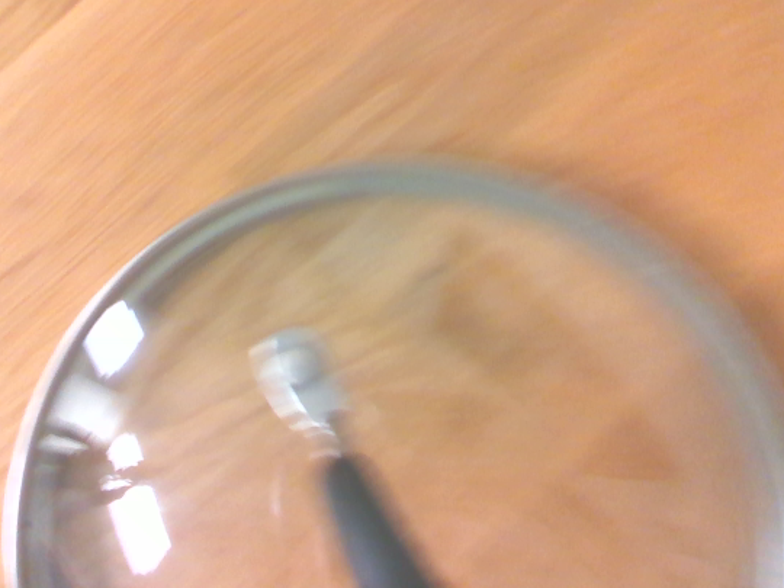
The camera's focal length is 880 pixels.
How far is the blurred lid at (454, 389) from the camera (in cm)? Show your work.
Real span: about 15.2 cm
Edges: (37, 389), (777, 389)
Apparent span = 777 - 37 = 740 px
Depth = focal length * real span / apparent span = 880 * 15.2 / 740 = 18.1 cm
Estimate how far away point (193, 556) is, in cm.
18.3
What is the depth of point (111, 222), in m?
0.182
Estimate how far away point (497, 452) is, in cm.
18.2
